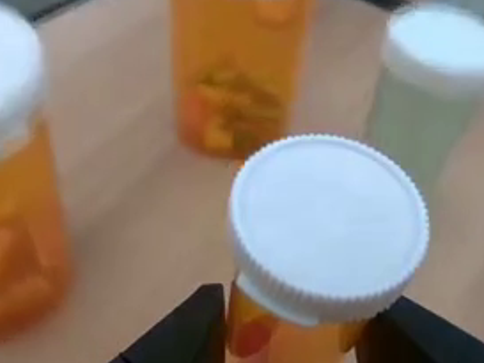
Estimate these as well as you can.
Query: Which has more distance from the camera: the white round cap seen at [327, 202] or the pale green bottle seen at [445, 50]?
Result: The pale green bottle.
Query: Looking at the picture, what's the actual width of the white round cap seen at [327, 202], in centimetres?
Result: Approx. 2.7 centimetres.
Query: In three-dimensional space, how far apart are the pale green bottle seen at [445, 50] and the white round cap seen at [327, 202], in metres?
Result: Approx. 0.065 metres.
